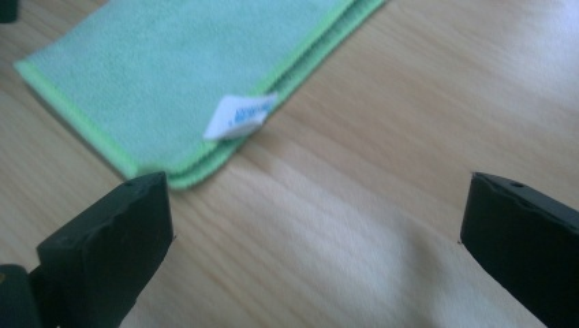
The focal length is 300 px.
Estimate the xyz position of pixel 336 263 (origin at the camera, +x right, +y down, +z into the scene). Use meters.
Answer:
(0.018, 0.037, 0.112)

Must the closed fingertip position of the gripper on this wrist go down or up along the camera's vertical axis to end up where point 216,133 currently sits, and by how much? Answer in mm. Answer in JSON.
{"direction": "up", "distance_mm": 19}

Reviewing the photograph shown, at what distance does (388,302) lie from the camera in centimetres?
10.5

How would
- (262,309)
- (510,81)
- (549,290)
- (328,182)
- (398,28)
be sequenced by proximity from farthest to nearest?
1. (398,28)
2. (510,81)
3. (328,182)
4. (262,309)
5. (549,290)

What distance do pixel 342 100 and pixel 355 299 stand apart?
8.9 cm

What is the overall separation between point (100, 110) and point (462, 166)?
167 millimetres

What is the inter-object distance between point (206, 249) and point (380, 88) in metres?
0.11

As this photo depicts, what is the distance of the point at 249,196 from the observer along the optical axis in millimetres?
125

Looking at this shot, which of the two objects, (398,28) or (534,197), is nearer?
(534,197)

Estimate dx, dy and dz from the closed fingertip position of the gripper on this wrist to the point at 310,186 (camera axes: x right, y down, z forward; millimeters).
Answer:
(0, 3, 13)

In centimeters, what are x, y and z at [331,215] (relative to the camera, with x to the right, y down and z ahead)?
(1.7, 2.1, 12.0)

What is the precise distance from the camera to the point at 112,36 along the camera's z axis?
16.4 centimetres

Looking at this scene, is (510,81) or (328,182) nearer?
(328,182)

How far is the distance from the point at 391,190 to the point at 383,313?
0.154 feet

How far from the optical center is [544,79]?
14.6 cm

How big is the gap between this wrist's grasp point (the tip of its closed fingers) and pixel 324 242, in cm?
2.5

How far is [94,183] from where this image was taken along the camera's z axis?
0.430 feet

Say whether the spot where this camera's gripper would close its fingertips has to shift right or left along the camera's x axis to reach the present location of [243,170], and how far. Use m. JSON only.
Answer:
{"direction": "left", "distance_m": 0.029}

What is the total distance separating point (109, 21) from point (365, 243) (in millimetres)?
183

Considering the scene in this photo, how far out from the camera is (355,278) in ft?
0.36

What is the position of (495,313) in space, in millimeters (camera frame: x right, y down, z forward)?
(72, 52, 102)

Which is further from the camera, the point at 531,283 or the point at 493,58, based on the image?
the point at 493,58

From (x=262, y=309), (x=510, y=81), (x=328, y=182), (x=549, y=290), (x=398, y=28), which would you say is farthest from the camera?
(x=398, y=28)

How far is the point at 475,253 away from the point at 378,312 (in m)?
0.04

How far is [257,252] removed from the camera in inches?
4.51

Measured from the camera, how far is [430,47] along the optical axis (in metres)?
0.16

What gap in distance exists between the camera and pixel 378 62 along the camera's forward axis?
0.511 feet
